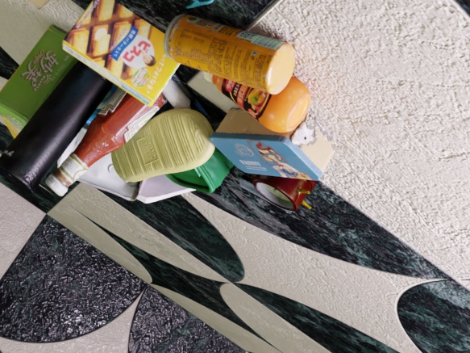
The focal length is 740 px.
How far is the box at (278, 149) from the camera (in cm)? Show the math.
Edge pixels: (211, 134), (327, 166)
Real size: about 15.9 cm
Apparent size = sqrt((327 - 211)^2 + (166 - 134)^2) = 120 px
Depth = focal length * real size / apparent size = 740 * 15.9 / 120 = 98.0 cm
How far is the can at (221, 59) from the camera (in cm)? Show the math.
Edge pixels: (165, 30), (293, 72)
Real size: about 15.1 cm
Apparent size = sqrt((293 - 165)^2 + (72 - 30)^2) = 135 px
Depth = focal length * real size / apparent size = 740 * 15.1 / 135 = 82.8 cm
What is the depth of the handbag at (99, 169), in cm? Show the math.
Edge pixels: (77, 134), (134, 199)
Real size: about 14.9 cm
Apparent size = sqrt((134 - 77)^2 + (199 - 134)^2) = 86 px
Depth = focal length * real size / apparent size = 740 * 14.9 / 86 = 128.2 cm
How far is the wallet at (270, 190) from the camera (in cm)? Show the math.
Edge pixels: (249, 181), (298, 186)
Real size: about 8.0 cm
Apparent size = sqrt((298 - 249)^2 + (186 - 181)^2) = 49 px
Depth = focal length * real size / apparent size = 740 * 8.0 / 49 = 120.8 cm
